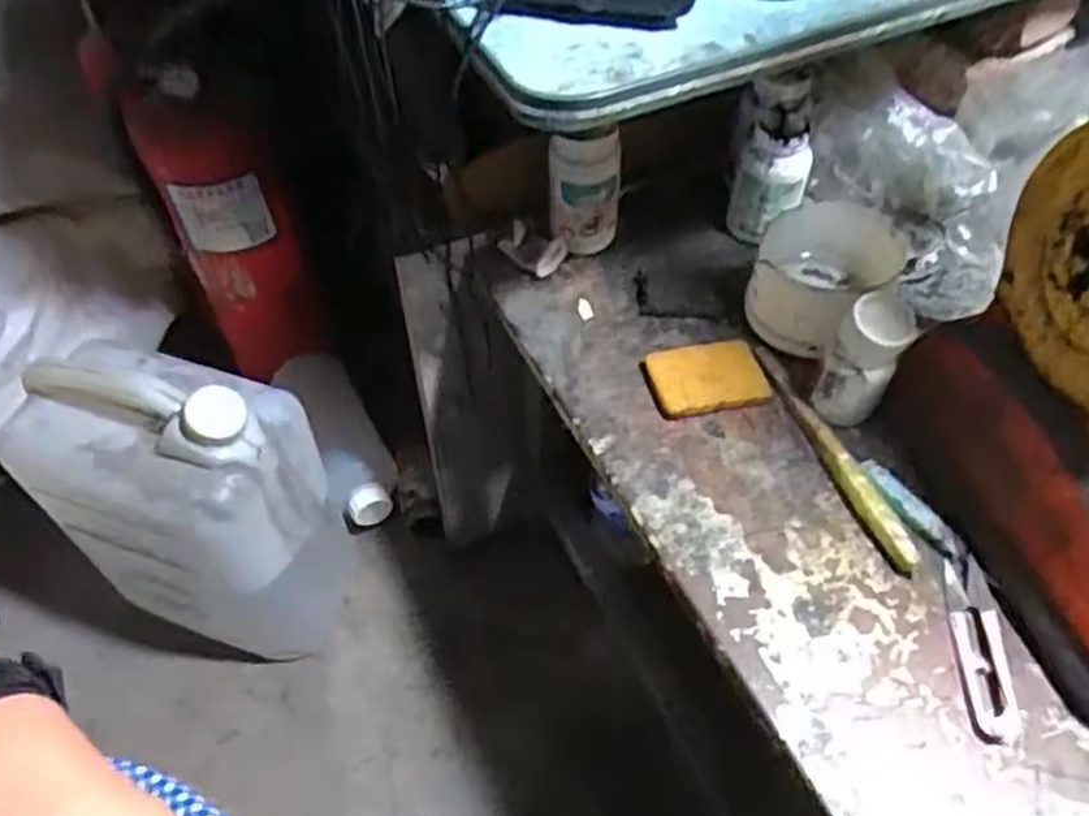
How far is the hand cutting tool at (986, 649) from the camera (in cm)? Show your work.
Edge pixels: (962, 558), (1000, 744)
Actual span parallel to the image plane ≈ 10.1 cm
Apparent span = √((1000 − 962)² + (744 − 558)²) = 190 px
Focal length ≈ 850 px
Distance from the camera = focal length × actual span ÷ apparent span = 850 × 10.1 ÷ 190 = 45.2 cm
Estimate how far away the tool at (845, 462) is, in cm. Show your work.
Edge pixels: (753, 350), (915, 569)
Actual span parallel to the image plane ≈ 16.7 cm
Apparent span = √((915 − 753)² + (569 − 350)²) = 272 px
Distance from the camera = focal length × actual span ÷ apparent span = 850 × 16.7 ÷ 272 = 52.2 cm
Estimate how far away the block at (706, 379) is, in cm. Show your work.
Edge pixels: (649, 388), (761, 367)
Actual span parallel to the image plane ≈ 7.4 cm
Apparent span = √((761 − 649)² + (388 − 367)²) = 114 px
Distance from the camera = focal length × actual span ÷ apparent span = 850 × 7.4 ÷ 114 = 55.2 cm
